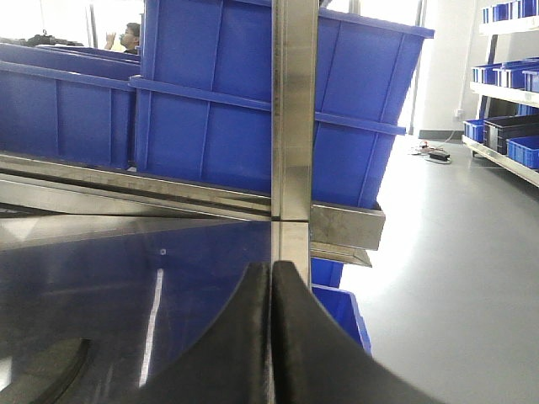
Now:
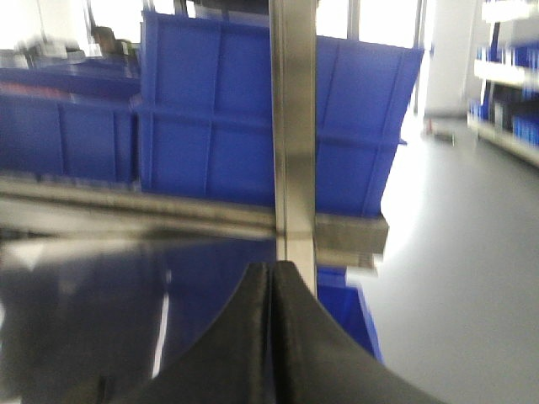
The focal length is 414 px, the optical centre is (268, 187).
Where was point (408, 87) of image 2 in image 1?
[408, 71]
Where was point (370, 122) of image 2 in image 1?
[369, 108]
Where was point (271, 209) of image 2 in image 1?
[267, 193]
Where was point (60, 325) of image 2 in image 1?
[45, 289]
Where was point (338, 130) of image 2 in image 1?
[337, 115]
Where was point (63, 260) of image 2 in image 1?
[52, 233]
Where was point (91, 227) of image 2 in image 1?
[82, 204]
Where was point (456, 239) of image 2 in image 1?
[450, 253]
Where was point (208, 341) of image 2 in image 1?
on the gripper
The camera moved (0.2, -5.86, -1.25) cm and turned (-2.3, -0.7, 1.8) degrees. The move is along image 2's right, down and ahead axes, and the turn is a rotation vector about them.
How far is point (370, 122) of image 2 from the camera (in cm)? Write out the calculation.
Same point in image 1: (369, 108)
Lens distortion: small
Corrected for the turn = (369, 108) rotated by (2.3, 0.7, -1.8) degrees = (372, 87)
Parallax in y = 87 - 122 = -35 px
Pixels from centre = 87 - 187 = -100 px
Depth = (focal length * move down - pixels from centre * move ahead) / parallax = (414 * (-5.86) - (-100) * (-1.25)) / (-35) = (-2426.04 - 125) / (-35) = -2551.04 / (-35) = 72.9 cm
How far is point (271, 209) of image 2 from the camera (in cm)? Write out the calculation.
Same point in image 1: (267, 193)
Lens distortion: small
Corrected for the turn = (267, 193) rotated by (2.3, 0.7, -1.8) degrees = (272, 176)
Parallax in y = 176 - 209 = -33 px
Pixels from centre = 176 - 187 = -11 px
Depth = (focal length * move down - pixels from centre * move ahead) / parallax = (414 * (-5.86) - (-11) * (-1.25)) / (-33) = (-2426.04 - 13.75) / (-33) = -2439.79 / (-33) = 73.9 cm
